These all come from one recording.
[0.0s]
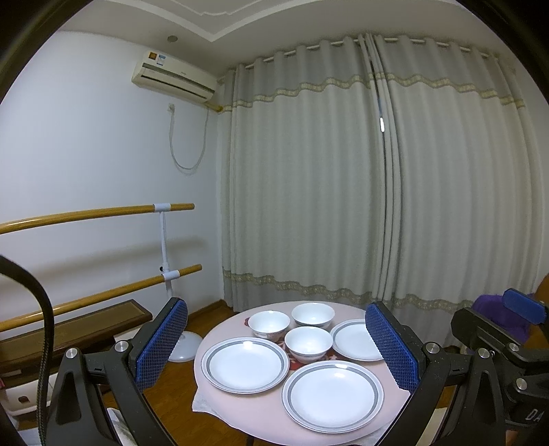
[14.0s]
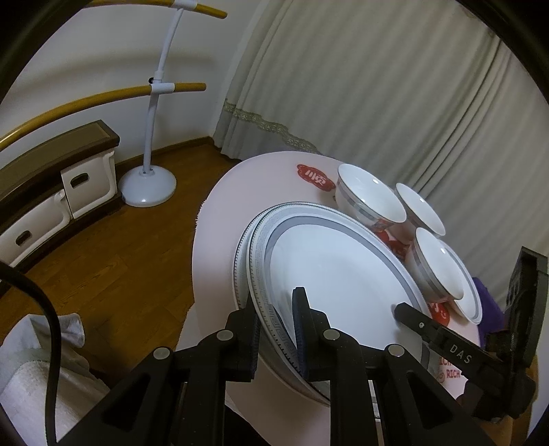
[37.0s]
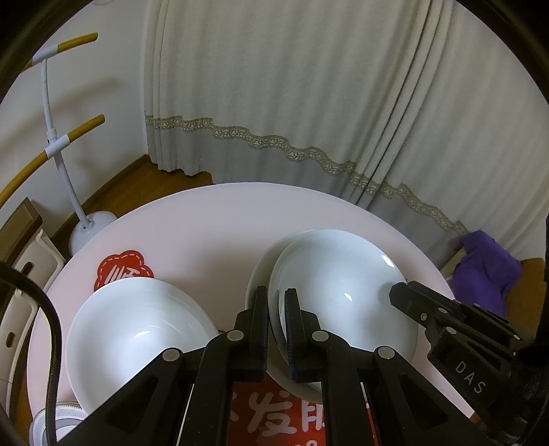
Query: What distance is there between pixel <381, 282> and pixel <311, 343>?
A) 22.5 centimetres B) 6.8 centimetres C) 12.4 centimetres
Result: C)
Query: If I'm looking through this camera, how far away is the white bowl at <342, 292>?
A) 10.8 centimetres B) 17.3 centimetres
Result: B)
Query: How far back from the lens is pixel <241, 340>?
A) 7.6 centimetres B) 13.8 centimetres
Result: A)
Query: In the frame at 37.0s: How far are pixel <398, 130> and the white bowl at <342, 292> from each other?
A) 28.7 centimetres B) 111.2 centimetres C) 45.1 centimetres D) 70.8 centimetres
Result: D)
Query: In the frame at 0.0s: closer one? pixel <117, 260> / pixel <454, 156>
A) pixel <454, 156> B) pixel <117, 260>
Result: A)
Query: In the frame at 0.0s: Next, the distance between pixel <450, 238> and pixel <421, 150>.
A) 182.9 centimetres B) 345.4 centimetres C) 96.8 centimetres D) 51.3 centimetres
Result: D)
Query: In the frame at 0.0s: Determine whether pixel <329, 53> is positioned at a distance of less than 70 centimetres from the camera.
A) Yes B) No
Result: B)
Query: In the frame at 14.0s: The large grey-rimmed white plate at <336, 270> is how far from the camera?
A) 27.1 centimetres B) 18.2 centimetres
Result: B)
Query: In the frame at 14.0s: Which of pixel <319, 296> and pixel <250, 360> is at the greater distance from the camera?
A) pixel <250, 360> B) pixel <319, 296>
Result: B)
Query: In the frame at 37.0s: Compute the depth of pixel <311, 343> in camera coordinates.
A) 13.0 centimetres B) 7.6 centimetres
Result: B)
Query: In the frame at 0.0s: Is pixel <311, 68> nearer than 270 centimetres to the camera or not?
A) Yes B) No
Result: A)
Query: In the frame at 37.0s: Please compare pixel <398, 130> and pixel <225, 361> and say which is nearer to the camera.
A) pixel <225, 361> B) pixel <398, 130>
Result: A)
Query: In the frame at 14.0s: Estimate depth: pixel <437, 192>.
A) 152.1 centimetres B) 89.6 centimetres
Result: B)
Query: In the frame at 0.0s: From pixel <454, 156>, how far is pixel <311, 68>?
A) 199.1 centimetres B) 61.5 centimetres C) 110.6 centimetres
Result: C)
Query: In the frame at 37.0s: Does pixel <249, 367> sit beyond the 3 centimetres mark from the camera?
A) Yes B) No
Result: A)
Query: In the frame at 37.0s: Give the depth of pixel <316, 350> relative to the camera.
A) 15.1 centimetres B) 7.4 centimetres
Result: B)
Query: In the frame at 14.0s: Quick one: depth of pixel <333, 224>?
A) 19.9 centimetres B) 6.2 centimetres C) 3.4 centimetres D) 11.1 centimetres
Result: A)
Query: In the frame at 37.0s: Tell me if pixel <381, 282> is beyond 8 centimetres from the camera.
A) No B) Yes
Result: B)
